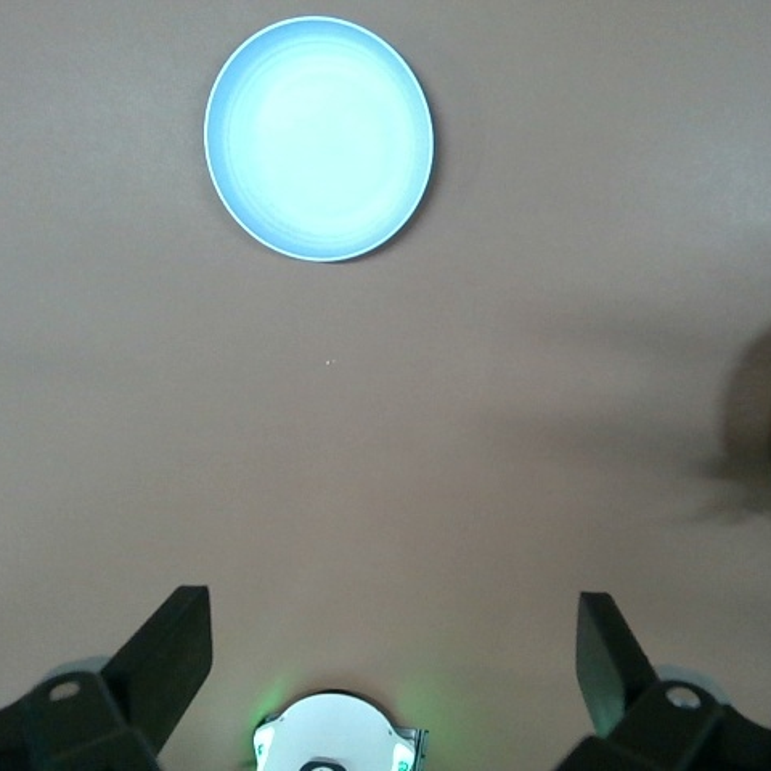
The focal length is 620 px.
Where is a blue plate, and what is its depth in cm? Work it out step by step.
Location: (317, 121)
Edge pixels: (206, 138), (432, 138)
Size in pixels = 432 − 206 = 226 px
Real size ≈ 19.4 cm
Distance = focal length × real size ÷ size in pixels = 620 × 19.4 ÷ 226 = 53.2 cm
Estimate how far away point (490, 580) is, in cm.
67.0
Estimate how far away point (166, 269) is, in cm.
58.4
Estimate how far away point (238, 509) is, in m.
0.651
